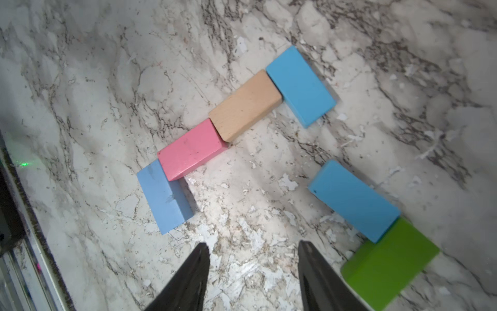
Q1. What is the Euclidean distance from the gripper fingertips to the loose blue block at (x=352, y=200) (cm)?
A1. Around 8.5 cm

